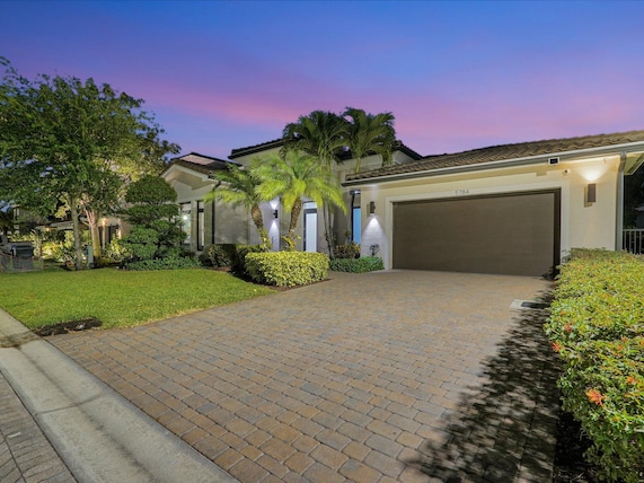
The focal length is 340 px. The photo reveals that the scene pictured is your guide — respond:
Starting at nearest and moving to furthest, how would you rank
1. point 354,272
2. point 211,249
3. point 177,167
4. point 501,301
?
point 501,301, point 354,272, point 211,249, point 177,167

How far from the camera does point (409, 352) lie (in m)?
4.48

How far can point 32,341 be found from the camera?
5.07 metres

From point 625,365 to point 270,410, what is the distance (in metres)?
2.60

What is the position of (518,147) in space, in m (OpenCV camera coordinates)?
(7.37, -3.55, 12.98)

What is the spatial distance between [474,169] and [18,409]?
12.1 m

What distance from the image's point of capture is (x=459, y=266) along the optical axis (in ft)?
40.1

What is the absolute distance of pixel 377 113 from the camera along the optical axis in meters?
15.7

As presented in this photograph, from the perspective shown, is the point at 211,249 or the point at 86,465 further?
the point at 211,249

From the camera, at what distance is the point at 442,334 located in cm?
522

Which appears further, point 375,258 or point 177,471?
point 375,258

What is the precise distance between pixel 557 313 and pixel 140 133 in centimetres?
2121

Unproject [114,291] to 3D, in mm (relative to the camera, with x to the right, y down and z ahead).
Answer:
(-5795, 1397, 9108)

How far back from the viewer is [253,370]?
13.0ft

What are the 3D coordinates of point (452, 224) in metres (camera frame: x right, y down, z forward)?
(4.72, -0.64, 12.38)

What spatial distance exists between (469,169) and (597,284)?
26.0 ft

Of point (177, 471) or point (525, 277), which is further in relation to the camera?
point (525, 277)

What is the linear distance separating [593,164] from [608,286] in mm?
7628

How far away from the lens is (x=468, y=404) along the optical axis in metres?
3.17

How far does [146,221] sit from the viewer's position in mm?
15007

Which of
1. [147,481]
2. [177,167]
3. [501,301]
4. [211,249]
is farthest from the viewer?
[177,167]

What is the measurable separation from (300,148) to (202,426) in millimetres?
14120

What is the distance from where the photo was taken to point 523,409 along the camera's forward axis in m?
3.09
